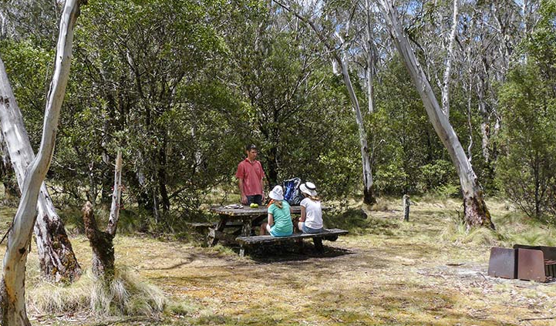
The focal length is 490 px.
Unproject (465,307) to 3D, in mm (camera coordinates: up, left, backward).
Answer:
(-1655, -2139, -5582)

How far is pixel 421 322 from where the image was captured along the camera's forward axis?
496 centimetres

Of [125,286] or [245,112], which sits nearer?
[125,286]

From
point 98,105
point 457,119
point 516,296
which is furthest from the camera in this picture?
point 457,119

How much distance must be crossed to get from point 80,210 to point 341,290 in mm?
7626

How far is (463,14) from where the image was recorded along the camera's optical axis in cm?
2368

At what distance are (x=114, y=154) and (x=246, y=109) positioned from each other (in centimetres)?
312

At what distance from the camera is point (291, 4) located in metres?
15.5

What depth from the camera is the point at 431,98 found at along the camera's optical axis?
1153cm

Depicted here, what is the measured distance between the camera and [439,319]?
16.8 ft

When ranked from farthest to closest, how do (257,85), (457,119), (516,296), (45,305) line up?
1. (457,119)
2. (257,85)
3. (516,296)
4. (45,305)

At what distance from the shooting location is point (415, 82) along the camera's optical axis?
11.7m

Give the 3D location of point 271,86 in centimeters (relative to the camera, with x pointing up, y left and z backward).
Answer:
(199, 18, -1271)

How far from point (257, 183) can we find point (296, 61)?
4552mm

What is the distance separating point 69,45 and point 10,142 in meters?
1.85

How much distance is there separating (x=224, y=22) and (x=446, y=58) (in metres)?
17.8

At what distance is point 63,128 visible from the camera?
1061 cm

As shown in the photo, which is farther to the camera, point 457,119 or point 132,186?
point 457,119

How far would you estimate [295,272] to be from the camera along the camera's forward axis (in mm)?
7435

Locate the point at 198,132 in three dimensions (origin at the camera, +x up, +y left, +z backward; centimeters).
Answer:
(70, 185, -1130)

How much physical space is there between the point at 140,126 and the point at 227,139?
6.59ft

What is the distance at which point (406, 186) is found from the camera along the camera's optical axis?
78.4 ft

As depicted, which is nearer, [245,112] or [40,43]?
[245,112]
